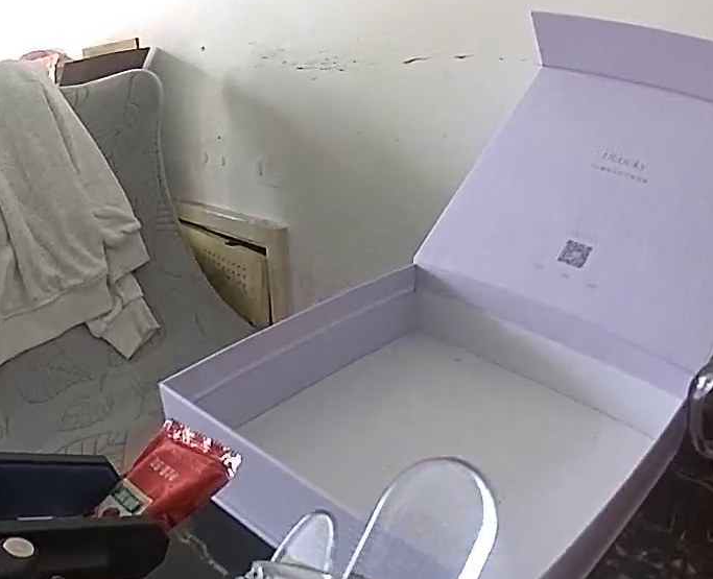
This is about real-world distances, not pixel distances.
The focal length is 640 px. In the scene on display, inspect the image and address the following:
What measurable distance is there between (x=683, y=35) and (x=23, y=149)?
2.671ft

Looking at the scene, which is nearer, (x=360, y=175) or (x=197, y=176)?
(x=360, y=175)

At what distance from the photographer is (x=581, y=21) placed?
0.47 meters

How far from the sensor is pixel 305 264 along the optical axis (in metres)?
0.99

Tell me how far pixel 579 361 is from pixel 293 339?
0.606 feet

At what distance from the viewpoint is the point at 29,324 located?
2.688 feet

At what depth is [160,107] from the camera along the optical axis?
993 mm

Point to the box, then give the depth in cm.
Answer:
(574,432), 37.8 cm

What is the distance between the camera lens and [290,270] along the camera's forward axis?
40.22 inches

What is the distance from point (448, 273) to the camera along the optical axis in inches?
18.09

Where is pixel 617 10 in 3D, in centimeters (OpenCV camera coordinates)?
(24.1, -28.8, 55.1)

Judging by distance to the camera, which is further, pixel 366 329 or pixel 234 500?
pixel 366 329

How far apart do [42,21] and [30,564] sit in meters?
1.70

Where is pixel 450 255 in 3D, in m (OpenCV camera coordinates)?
(0.067, -0.026, 0.465)

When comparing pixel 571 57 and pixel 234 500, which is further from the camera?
pixel 571 57

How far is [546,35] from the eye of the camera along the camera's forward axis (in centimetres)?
50.2

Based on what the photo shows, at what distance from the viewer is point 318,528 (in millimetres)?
147

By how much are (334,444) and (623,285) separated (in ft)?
0.69
